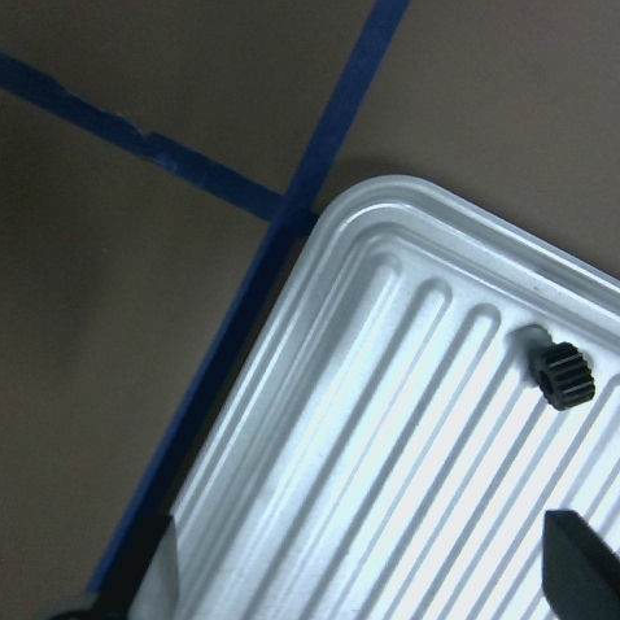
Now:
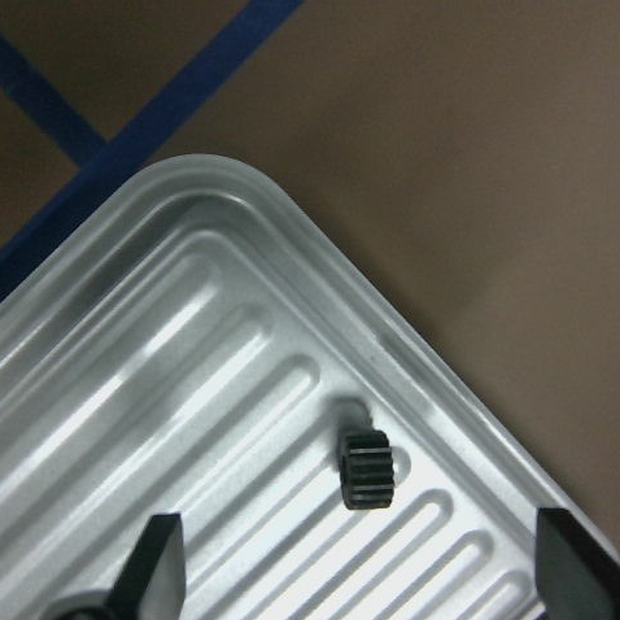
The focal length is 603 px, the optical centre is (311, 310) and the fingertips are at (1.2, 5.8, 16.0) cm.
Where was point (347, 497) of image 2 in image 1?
[556, 402]
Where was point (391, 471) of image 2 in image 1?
[587, 371]
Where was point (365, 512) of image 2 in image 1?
[566, 411]
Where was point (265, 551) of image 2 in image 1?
[498, 464]
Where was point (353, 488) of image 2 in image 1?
[562, 393]
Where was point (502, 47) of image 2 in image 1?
out of view
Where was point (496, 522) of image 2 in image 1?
out of view
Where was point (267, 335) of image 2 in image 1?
[449, 298]
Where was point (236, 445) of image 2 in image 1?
[451, 391]
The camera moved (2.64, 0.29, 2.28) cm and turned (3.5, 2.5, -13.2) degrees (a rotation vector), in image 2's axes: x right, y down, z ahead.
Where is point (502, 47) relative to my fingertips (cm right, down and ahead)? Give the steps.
Same point in image 1: out of view, so can't triangulate
Depth ~ 17.2 cm
Right of the camera = (x - centre x) * depth / focal length = (502 - 311) * 17.2 / 603 = 5.4 cm
Down from the camera = (y - centre y) * depth / focal length = (47 - 310) * 17.2 / 603 = -7.5 cm
From the fingertips = (right, down, depth) - fingertips = (5.4, -7.5, 17.2) - (1.2, 5.8, 16.0) = (4.2, -13.3, 1.2) cm
Between the fingers? no
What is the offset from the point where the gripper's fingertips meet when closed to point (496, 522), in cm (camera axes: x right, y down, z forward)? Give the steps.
Same point in image 1: out of view, so can't triangulate
Depth ~ 19.1 cm
Right of the camera = (x - centre x) * depth / focal length = (496 - 311) * 19.1 / 603 = 5.9 cm
Down from the camera = (y - centre y) * depth / focal length = (522 - 310) * 19.1 / 603 = 6.7 cm
From the fingertips = (right, down, depth) - fingertips = (5.9, 6.7, 19.1) - (1.2, 5.8, 16.0) = (4.7, 0.9, 3.1) cm
Between the fingers? no
